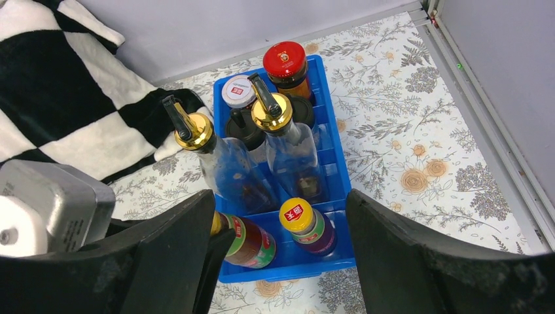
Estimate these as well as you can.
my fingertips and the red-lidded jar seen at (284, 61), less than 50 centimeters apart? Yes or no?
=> Yes.
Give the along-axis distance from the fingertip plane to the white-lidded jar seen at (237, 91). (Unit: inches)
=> Looks like 12.2 inches.
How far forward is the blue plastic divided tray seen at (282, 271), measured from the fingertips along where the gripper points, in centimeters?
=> The blue plastic divided tray seen at (282, 271): 4.1 centimeters.
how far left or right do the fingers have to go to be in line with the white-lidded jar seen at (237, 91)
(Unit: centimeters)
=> I'd say 7.0 centimeters to the left.
